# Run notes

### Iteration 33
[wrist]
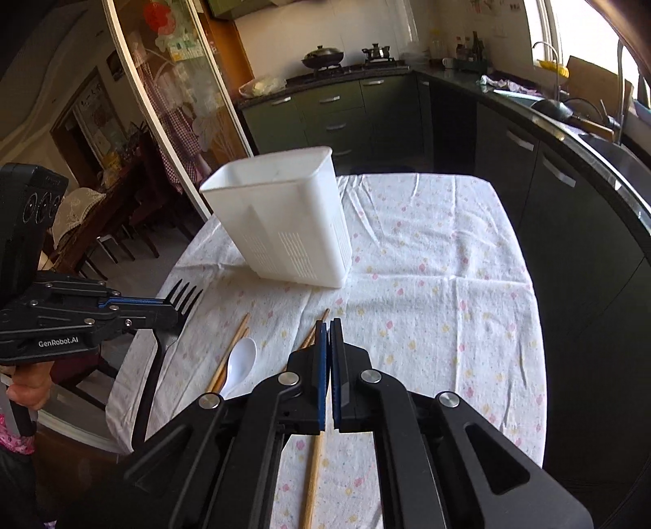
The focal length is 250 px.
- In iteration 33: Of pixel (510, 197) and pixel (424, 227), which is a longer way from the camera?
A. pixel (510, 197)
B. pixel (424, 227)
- A
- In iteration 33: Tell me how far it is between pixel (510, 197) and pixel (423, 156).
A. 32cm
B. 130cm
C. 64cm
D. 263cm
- B

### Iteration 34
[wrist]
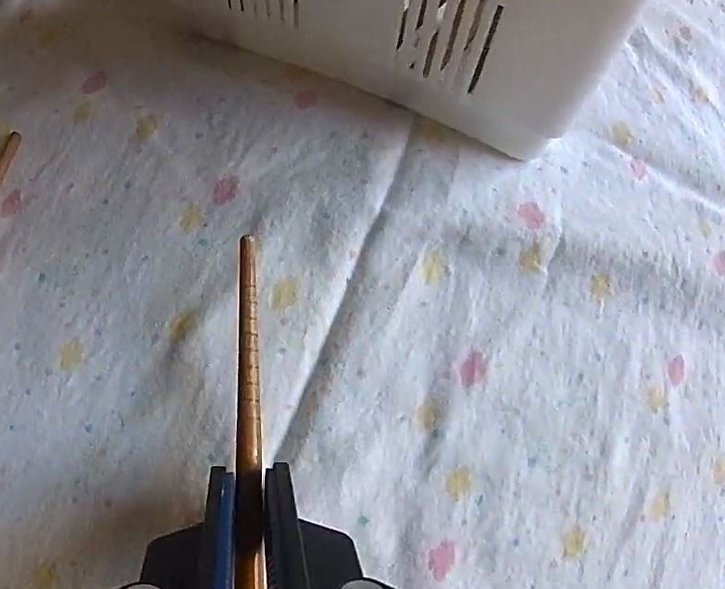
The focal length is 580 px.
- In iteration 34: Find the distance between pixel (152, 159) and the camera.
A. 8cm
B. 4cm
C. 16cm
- C
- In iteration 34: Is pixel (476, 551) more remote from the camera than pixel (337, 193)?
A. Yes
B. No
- B

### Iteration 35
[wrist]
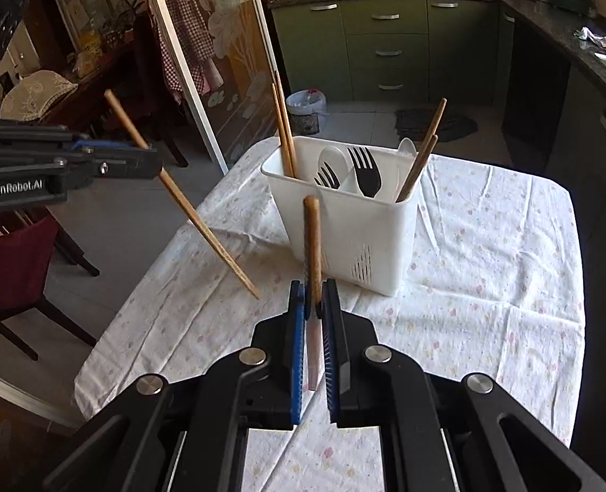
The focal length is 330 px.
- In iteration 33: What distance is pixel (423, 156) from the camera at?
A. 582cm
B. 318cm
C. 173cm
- C
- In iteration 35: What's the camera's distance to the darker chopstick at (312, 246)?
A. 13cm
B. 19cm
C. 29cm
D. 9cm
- A
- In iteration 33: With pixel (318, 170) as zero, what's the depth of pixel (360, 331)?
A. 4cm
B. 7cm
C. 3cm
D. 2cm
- B
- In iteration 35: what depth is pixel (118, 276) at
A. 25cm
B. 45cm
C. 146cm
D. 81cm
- C
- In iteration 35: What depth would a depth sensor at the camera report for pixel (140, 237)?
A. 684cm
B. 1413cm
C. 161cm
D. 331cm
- C
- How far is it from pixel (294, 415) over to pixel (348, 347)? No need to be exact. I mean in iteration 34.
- 2cm
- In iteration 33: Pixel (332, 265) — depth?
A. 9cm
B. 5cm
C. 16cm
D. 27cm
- D
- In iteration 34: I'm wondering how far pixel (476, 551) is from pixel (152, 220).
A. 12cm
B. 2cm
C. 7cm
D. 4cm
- A
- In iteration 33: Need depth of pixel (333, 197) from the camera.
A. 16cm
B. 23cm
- B
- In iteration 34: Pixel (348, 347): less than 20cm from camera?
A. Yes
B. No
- A
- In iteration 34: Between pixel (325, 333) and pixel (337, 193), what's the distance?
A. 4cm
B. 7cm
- A
